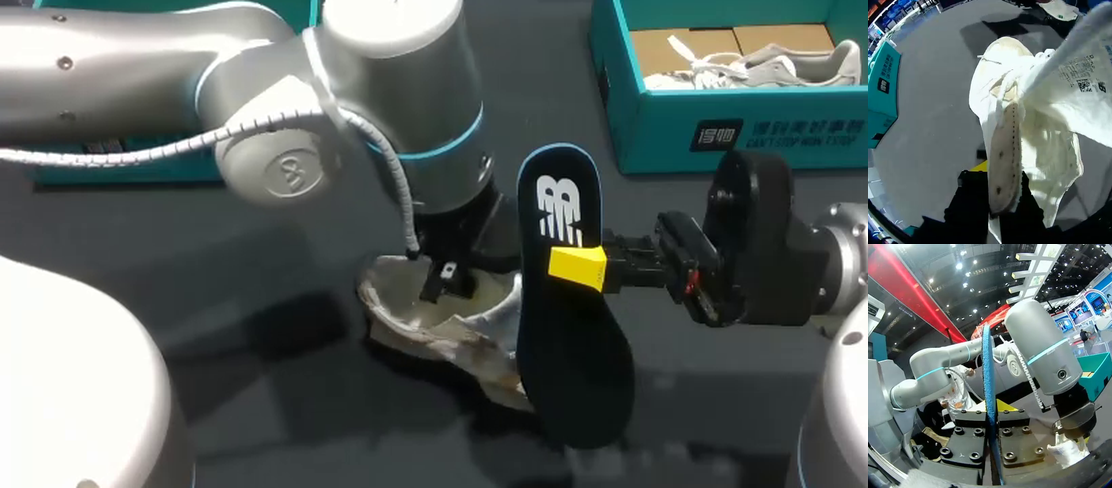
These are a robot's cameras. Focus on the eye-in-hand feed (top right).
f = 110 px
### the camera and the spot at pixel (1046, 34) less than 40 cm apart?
Yes.

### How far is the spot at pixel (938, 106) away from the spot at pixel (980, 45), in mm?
196

